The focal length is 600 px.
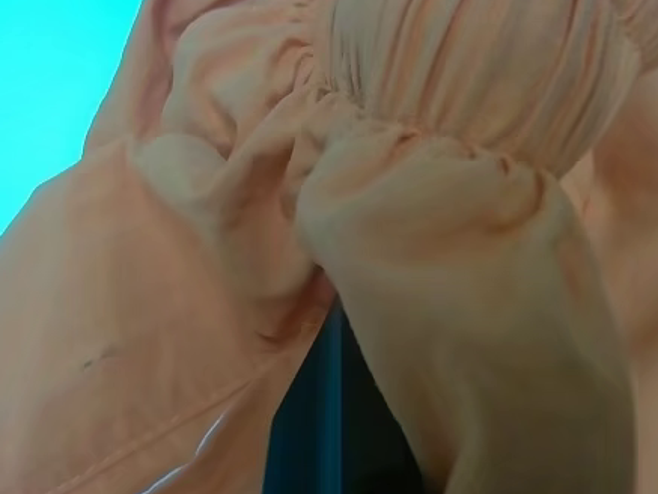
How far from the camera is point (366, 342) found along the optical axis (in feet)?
0.213

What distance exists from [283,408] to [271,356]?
34mm

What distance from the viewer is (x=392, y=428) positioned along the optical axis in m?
0.064

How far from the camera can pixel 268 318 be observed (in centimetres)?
9.8

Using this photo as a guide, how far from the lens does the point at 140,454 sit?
9.3 centimetres

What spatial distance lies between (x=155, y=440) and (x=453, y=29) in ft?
0.243

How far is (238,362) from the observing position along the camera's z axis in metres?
0.099

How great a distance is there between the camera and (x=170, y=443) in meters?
0.094

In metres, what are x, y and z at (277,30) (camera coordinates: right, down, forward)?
(-0.010, -0.042, 0.115)

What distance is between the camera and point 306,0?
0.117 meters

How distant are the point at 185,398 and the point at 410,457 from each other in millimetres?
46

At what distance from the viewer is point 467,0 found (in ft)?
0.209

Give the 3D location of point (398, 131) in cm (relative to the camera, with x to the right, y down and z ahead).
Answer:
(0.8, -1.3, 6.6)

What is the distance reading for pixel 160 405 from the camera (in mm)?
96

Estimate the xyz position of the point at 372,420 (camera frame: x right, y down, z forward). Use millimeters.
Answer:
(5, 18, 63)
